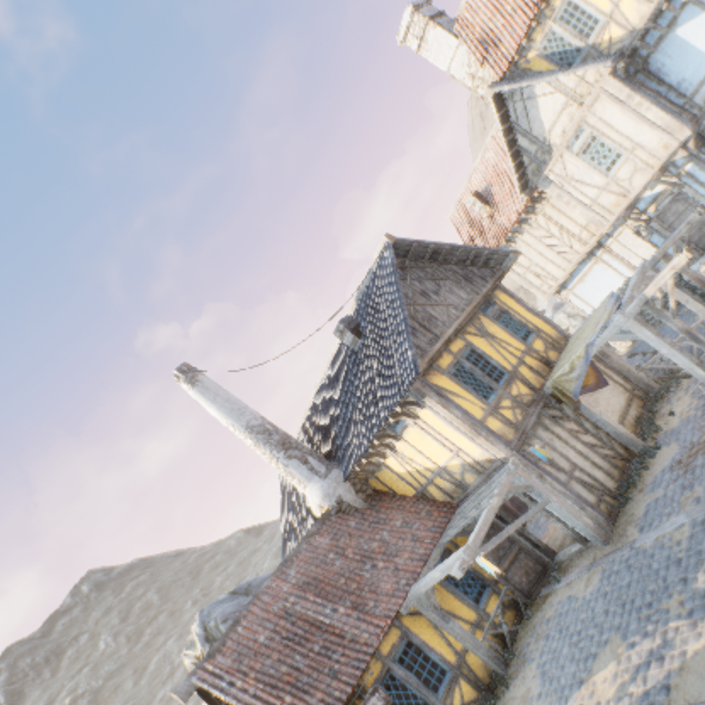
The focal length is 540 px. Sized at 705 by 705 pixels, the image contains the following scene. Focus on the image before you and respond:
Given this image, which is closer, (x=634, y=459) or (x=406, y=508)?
(x=634, y=459)

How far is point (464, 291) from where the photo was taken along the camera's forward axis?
1567 cm

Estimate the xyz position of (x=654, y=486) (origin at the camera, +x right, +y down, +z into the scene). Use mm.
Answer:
(6958, 3108, 11845)

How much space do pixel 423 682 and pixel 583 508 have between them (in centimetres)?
541

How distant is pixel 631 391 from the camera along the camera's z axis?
15717 mm

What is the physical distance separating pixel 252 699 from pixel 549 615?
22.7 feet

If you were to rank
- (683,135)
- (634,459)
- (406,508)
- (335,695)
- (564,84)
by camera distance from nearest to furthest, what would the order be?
1. (335,695)
2. (634,459)
3. (406,508)
4. (683,135)
5. (564,84)

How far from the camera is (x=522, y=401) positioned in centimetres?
1390

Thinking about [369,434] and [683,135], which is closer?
[369,434]

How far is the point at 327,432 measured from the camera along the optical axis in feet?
59.3

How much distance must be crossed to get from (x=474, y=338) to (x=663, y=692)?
9.35 metres

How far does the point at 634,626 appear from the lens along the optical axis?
893 centimetres

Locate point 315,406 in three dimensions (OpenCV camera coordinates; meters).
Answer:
(-1.31, 2.08, 19.94)

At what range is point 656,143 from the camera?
16845 mm

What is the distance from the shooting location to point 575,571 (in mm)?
12447

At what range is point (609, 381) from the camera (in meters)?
15.7

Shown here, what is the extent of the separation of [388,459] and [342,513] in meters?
2.19

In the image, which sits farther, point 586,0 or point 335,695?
point 586,0

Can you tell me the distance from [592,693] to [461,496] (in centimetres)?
598

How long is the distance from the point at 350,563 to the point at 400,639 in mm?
2505

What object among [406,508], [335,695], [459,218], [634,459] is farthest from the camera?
[459,218]

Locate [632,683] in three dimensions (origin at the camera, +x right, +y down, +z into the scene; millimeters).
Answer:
(4448, 5261, 7951)

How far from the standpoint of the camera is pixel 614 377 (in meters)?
15.9
